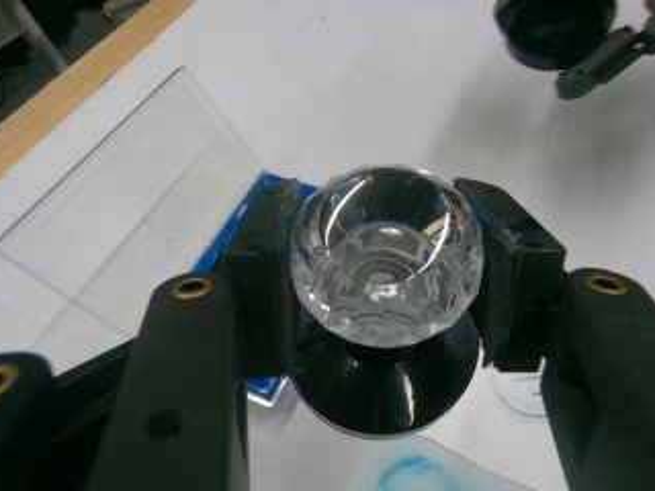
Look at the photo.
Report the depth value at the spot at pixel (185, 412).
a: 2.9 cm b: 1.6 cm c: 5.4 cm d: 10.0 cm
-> c
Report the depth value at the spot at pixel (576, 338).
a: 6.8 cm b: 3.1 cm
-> a
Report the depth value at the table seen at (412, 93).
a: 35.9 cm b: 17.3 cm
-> a
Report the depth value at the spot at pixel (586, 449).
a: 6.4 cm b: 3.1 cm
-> a
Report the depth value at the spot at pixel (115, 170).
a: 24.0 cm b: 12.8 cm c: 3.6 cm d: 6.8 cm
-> a
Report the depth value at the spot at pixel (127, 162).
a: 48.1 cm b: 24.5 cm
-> b
